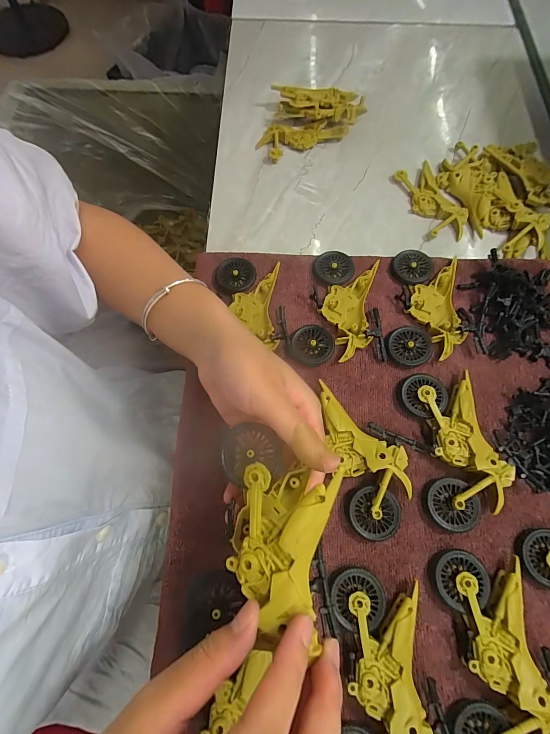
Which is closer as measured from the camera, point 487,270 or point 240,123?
point 487,270

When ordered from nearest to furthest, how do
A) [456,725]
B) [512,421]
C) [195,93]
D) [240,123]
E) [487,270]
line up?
1. [456,725]
2. [512,421]
3. [487,270]
4. [240,123]
5. [195,93]

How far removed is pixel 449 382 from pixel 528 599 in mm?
161

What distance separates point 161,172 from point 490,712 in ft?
2.86

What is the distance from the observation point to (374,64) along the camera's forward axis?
16.81 inches

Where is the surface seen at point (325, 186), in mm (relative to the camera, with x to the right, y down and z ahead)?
(55, -198, 366)

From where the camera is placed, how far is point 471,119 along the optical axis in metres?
0.39

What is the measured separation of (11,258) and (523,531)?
0.38 meters

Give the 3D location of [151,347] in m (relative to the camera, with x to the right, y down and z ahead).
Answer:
(-0.208, -0.033, 0.560)

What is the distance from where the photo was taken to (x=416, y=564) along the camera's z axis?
241 millimetres

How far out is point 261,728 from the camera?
0.12m

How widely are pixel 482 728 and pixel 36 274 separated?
0.39m

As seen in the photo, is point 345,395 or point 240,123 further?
point 240,123

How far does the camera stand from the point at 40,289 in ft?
0.70

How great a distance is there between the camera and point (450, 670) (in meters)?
0.22

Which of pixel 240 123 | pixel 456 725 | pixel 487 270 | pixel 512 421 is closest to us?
pixel 456 725

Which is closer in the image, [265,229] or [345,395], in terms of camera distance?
[345,395]

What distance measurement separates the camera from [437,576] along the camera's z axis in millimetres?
232

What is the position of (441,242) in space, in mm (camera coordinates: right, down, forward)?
(170, -126, 339)

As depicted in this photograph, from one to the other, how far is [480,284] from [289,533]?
11.42 inches

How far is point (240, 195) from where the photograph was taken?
0.36m

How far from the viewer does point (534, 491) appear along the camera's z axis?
0.25 metres

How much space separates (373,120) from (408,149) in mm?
61
